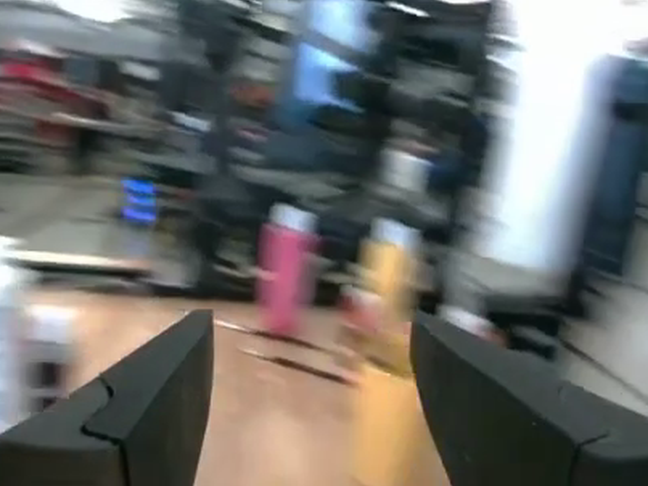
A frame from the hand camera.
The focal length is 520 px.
Input: Depth order question: does the point at column 127, row 55 come after the point at column 372, row 417 going away from the camera?
Output: yes
Input: What is the direct line distance between the point at column 198, row 34 and the point at column 372, row 417?
Output: 53.1 cm
Input: Please report the distance between the lens and the point at column 198, row 34.
Output: It's roughly 67.9 cm from the lens.
Input: What's the camera's distance to the point at column 499, row 325?
Output: Estimated at 90.9 cm.
